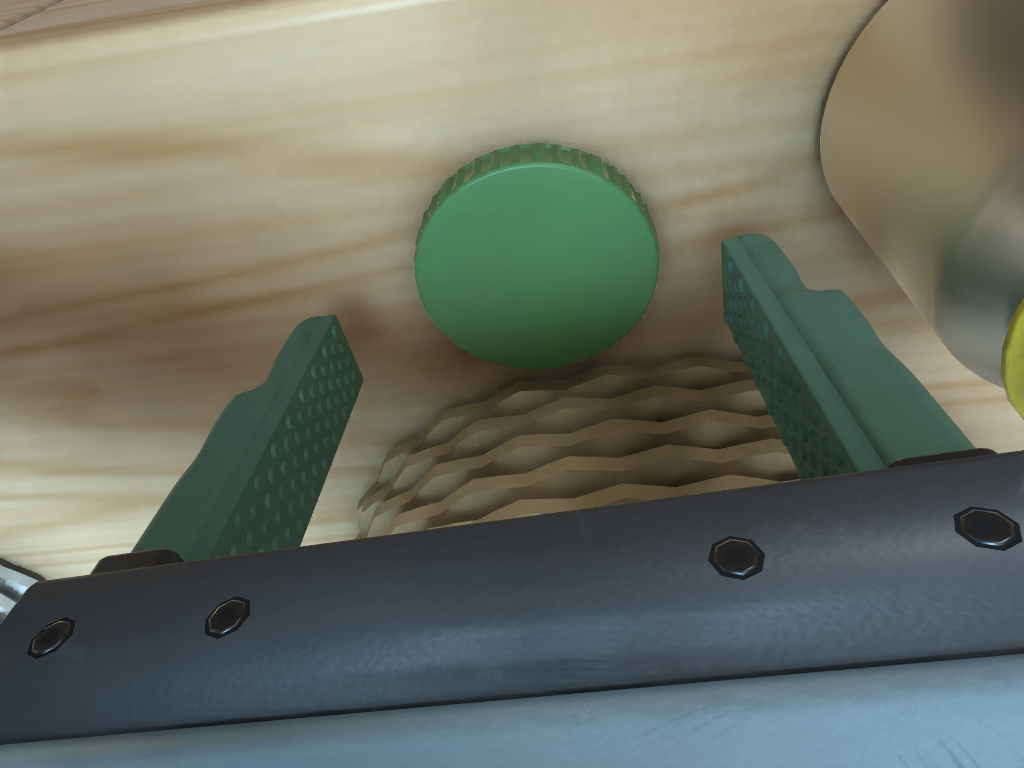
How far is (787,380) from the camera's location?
0.337 ft

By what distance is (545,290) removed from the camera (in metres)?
0.169

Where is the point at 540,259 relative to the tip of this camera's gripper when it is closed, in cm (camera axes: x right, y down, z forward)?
(0.3, -1.5, 1.0)

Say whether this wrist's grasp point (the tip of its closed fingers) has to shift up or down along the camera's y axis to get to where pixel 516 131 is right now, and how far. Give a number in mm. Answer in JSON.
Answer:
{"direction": "up", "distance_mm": 43}

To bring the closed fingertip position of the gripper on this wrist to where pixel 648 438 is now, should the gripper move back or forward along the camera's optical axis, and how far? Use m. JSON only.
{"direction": "forward", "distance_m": 0.025}

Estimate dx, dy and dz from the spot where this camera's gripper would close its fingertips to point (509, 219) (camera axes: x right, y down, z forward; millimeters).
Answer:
(-4, -23, 3)

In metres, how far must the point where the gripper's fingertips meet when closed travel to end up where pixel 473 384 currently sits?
0.060

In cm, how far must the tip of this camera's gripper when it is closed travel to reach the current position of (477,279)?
2.2

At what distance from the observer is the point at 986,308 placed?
0.326 feet

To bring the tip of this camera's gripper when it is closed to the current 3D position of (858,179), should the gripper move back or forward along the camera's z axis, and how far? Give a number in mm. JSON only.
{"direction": "back", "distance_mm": 22}

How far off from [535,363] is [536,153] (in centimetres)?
6.1

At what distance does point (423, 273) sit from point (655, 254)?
0.059 m

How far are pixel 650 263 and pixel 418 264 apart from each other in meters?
0.059

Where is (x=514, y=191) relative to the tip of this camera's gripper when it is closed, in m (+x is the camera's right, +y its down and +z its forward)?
(-0.003, -0.028, -0.002)

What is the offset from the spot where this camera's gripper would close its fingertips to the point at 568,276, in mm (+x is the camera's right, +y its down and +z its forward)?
(11, -11, 14)

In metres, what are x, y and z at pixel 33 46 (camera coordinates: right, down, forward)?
(-0.105, -0.074, 0.142)

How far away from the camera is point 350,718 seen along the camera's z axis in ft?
0.177

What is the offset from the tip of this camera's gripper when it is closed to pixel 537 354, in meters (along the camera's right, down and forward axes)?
(0.003, 0.008, 0.032)

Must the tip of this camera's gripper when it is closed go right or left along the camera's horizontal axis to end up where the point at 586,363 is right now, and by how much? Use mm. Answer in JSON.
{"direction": "right", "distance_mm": 19}

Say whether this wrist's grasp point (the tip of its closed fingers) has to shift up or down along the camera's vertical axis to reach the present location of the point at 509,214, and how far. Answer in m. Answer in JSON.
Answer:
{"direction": "up", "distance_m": 0.024}
